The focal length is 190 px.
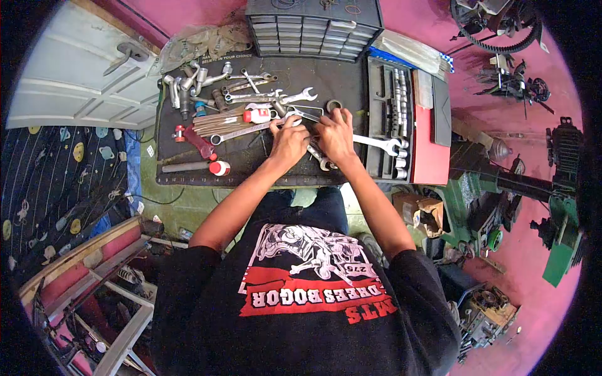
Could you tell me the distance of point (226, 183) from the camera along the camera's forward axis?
52.4 cm

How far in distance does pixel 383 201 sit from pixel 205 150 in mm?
469

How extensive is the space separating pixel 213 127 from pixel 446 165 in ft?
2.49

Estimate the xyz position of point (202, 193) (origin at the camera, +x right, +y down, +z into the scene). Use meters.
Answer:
(-0.667, 0.034, 1.265)

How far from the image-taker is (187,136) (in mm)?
483

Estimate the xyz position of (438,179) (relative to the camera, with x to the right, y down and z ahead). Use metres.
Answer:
(0.488, -0.031, 0.532)

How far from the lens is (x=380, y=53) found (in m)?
0.44

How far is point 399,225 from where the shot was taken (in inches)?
13.91

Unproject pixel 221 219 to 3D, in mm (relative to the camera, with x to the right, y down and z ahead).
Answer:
(-140, 59, 347)

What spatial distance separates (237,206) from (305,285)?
8.91 inches

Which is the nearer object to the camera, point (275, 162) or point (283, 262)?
point (283, 262)

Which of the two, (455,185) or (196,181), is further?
(455,185)

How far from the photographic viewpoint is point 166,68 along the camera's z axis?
422 mm

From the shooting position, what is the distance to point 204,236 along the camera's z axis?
331mm

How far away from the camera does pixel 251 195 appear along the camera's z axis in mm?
408

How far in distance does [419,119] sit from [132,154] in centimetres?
184.0

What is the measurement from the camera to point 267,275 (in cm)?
22.1

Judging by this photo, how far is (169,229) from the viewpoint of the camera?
4.214 ft

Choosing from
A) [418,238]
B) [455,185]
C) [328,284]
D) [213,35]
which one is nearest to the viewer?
[328,284]

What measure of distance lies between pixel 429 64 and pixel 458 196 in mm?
818

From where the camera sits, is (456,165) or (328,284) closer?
(328,284)

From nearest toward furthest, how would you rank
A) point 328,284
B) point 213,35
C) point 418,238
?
point 328,284 → point 213,35 → point 418,238

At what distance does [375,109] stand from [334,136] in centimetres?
19.6
